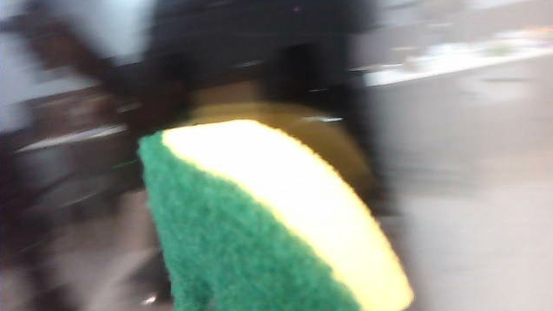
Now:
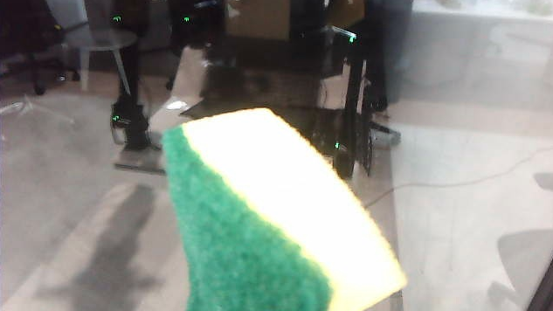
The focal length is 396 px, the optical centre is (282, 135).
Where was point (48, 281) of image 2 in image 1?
out of view
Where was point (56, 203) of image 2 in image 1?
out of view
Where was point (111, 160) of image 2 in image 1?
out of view
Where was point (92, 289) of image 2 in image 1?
out of view
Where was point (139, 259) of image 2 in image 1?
out of view
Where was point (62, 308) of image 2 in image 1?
out of view
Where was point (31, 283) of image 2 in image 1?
out of view
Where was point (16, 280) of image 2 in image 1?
out of view
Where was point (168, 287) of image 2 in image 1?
out of view
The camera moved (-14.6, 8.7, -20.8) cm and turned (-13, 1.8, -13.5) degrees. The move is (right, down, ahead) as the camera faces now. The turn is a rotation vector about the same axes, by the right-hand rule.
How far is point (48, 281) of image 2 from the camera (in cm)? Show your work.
Match in image 1: out of view, so can't triangulate
Depth by eye ≈ 78.3 cm
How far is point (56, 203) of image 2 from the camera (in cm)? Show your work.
Match in image 1: out of view, so can't triangulate
Depth by eye ≈ 99.8 cm
